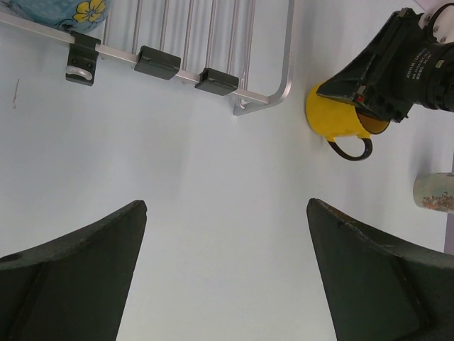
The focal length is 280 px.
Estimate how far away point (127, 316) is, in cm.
28.2
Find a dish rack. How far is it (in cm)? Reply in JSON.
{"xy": [213, 42], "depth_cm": 32.5}
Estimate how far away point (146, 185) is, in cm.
28.9
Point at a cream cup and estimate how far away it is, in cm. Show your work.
Position in the image: (433, 192)
Edges: (433, 173), (433, 209)
Apparent span = 209 - 173 = 36 px
Real span ~ 7.4 cm
Distance from the camera = focal length * real span / apparent span = 280 * 7.4 / 36 = 57.6 cm
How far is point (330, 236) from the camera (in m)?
0.112
